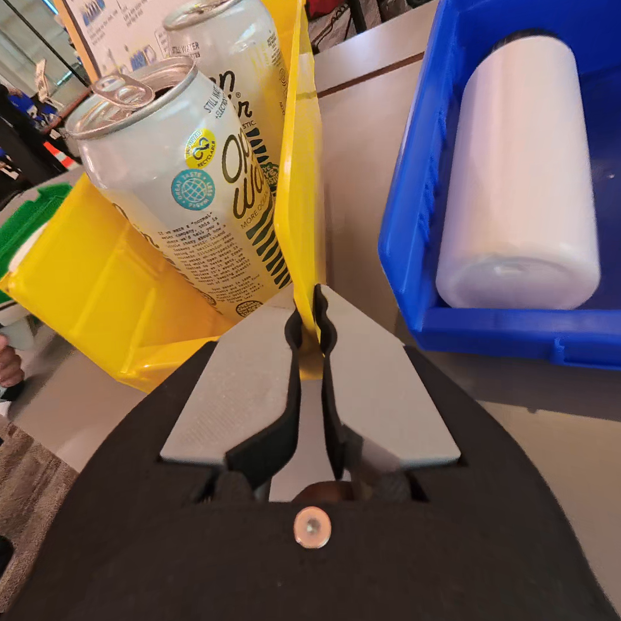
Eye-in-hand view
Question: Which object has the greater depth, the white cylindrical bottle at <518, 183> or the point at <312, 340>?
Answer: The white cylindrical bottle at <518, 183>, it's more distant.

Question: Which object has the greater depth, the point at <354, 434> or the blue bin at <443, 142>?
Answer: The blue bin at <443, 142>, it's more distant.

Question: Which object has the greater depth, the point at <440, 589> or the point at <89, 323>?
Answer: The point at <89, 323>, it's more distant.

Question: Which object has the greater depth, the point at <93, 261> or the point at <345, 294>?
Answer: The point at <345, 294>, it's more distant.

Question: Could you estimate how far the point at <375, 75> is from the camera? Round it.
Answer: The point at <375, 75> sits about 45 centimeters away.

